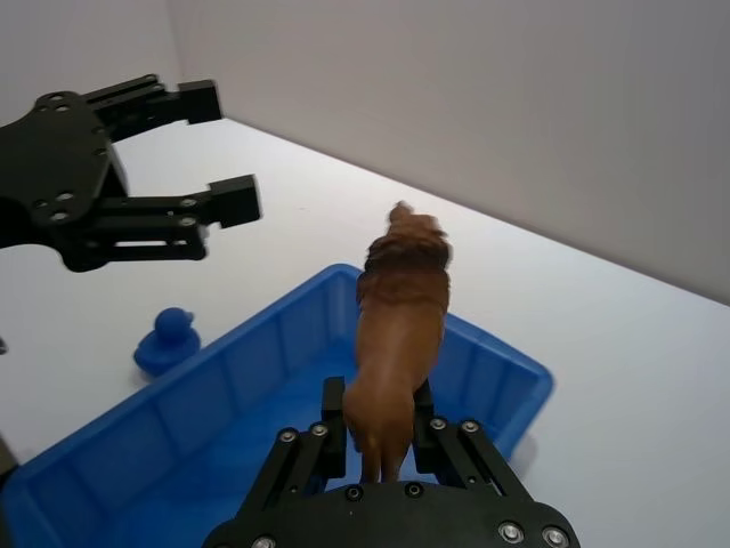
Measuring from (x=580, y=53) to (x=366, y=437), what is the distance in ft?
1.402

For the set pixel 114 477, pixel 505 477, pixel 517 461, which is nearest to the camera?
pixel 505 477

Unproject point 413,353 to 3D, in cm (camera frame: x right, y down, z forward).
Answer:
(1.7, 2.6, 15.0)

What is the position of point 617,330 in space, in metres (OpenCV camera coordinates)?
(0.228, 0.050, 0.398)

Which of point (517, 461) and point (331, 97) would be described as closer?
point (517, 461)

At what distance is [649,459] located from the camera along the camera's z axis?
0.301 metres

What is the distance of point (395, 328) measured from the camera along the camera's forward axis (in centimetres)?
15.2

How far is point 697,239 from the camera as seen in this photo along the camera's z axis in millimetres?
426

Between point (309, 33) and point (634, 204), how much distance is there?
1.502 ft

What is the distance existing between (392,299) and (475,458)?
0.186 ft

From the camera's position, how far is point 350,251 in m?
0.483

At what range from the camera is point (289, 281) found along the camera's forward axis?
0.442 meters

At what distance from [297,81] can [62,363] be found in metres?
0.491

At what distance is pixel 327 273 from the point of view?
34.0 cm

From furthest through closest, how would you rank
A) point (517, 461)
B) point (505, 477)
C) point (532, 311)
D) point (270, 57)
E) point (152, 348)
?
point (270, 57), point (532, 311), point (152, 348), point (517, 461), point (505, 477)

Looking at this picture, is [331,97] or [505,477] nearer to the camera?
[505,477]

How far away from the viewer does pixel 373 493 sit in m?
0.109

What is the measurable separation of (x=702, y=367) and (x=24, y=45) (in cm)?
90.3

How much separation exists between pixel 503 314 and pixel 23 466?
0.357 metres

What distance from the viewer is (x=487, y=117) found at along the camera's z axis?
0.503 metres

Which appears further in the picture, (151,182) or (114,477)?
(151,182)

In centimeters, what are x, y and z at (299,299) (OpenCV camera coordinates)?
(-4.5, 1.8, 31.9)

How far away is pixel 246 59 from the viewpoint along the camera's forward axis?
710 millimetres
